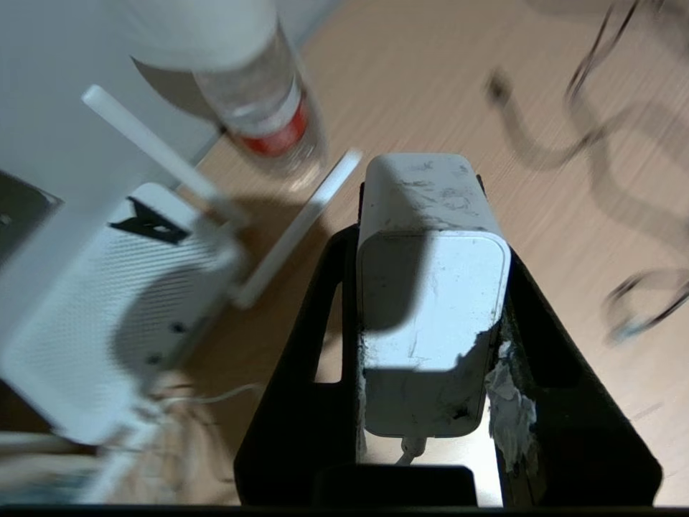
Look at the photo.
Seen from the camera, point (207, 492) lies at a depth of 40.9 cm.
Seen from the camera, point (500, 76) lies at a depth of 47.0 cm.
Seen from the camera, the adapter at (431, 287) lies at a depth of 9.4 cm.
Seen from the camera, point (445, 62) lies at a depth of 48.5 cm.
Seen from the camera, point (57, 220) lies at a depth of 36.8 cm.
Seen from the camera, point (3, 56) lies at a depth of 27.0 cm.
